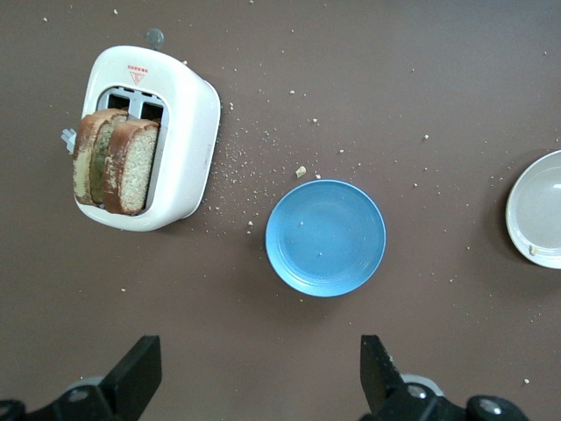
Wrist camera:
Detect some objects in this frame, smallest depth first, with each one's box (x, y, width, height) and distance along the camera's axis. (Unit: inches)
bread slice: [73, 109, 54, 96], 13.4 in
bread slice: [103, 119, 57, 96], 13.8 in
white toaster: [76, 46, 145, 186], 15.5 in
white plate: [506, 151, 55, 117], 22.1 in
blue plate: [266, 180, 120, 116], 22.6 in

